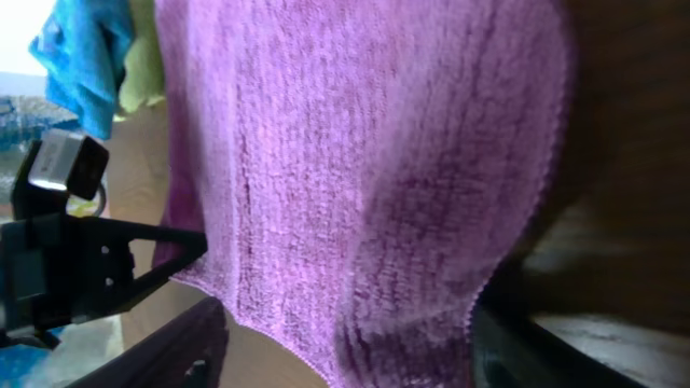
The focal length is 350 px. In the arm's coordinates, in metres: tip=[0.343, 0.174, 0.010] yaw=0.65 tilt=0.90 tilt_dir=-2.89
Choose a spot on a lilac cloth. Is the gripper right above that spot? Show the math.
Lilac cloth: pixel (368, 112)
Going straight down, the gripper lands at: (396, 298)
Offset right in the image: about -0.023 m
Offset up in the image: about 0.059 m
Image right, in the arm's axes = (cos(yaw), sin(yaw)) = (cos(0.65), sin(0.65)) = (0.796, 0.605)
Image up, in the arm's axes = (-sin(yaw), cos(yaw)) = (-0.605, 0.796)
Move = offset right * image right + offset up * image up = -0.023 * (0.796, 0.605) + 0.059 * (-0.605, 0.796) = (-0.054, 0.033) m
Goal = tip + move = (0.343, 0.174) + (-0.054, 0.033) = (0.289, 0.207) m
Distance to move = sqrt((-0.054)^2 + 0.033^2) = 0.063 m
Lined up (within 0.02 m)? 0.063 >= 0.02, so no
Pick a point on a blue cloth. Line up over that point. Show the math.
Blue cloth: pixel (80, 46)
Going straight down, the gripper lands at: (396, 298)
Offset right in the image: about -0.323 m
Offset up in the image: about 0.137 m
Image right, in the arm's axes = (cos(yaw), sin(yaw)) = (cos(0.65), sin(0.65)) = (0.796, 0.605)
Image up, in the arm's axes = (-sin(yaw), cos(yaw)) = (-0.605, 0.796)
Move = offset right * image right + offset up * image up = -0.323 * (0.796, 0.605) + 0.137 * (-0.605, 0.796) = (-0.340, -0.086) m
Goal = tip + move = (0.343, 0.174) + (-0.340, -0.086) = (0.003, 0.088) m
Distance to move = sqrt((-0.340)^2 + (-0.086)^2) = 0.351 m
Lined up to begin with (within 0.02 m)? 0.351 >= 0.02, so no
